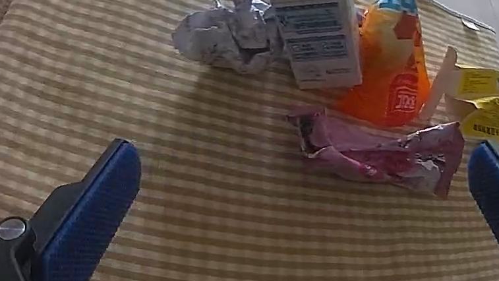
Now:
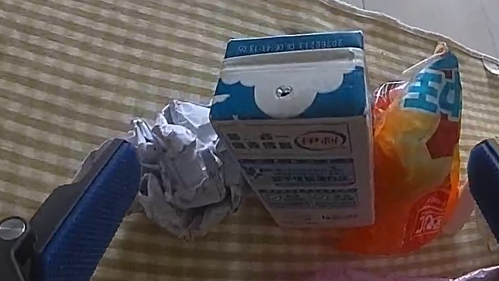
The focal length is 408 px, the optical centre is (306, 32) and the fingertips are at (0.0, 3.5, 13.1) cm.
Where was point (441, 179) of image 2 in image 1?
[406, 56]
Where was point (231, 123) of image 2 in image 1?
out of view
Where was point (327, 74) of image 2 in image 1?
out of view
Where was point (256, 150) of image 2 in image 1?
out of view
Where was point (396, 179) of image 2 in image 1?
[375, 54]
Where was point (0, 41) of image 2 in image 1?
out of view
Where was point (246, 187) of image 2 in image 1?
[279, 39]
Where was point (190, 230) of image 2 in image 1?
[243, 65]
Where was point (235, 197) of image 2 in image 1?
[273, 46]
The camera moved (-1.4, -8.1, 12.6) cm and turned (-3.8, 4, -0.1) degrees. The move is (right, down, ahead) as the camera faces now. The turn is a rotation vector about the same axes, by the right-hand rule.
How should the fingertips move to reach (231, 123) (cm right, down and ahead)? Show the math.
Match in image 1: out of view, so can't triangulate
Depth ≈ 12.6 cm
Right of the camera = (x - centre x) * depth / focal length = (231 - 306) * 12.6 / 408 = -2.3 cm
Down from the camera = (y - centre y) * depth / focal length = (123 - 32) * 12.6 / 408 = 2.8 cm
Offset = (right, down, depth) - fingertips = (-2.3, 2.8, 12.6) - (0.0, 3.5, 13.1) = (-2.3, -0.7, -0.5) cm
Is that point where the fingertips would close? maybe
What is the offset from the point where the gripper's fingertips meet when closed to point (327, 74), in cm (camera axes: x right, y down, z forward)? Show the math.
Match in image 1: out of view, so can't triangulate
Depth ≈ 12.9 cm
Right of the camera = (x - centre x) * depth / focal length = (327 - 306) * 12.9 / 408 = 0.7 cm
Down from the camera = (y - centre y) * depth / focal length = (74 - 32) * 12.9 / 408 = 1.3 cm
Offset = (right, down, depth) - fingertips = (0.7, 1.3, 12.9) - (0.0, 3.5, 13.1) = (0.7, -2.2, -0.2) cm
Is that point where the fingertips would close? no
